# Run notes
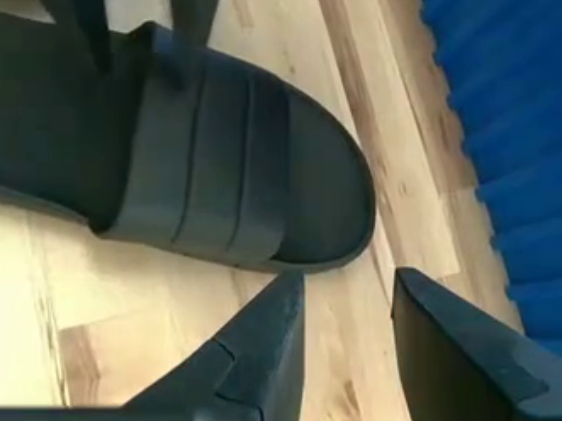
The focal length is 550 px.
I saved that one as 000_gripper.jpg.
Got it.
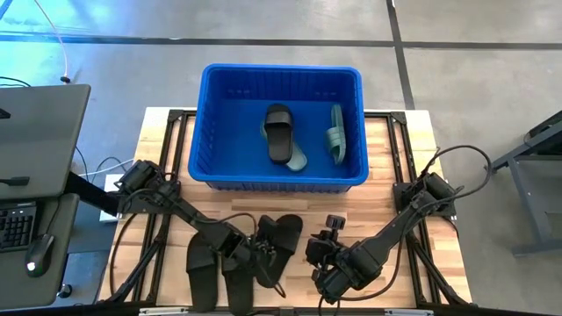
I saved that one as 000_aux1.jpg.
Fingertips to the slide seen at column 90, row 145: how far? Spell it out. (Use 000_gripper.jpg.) seventeen centimetres
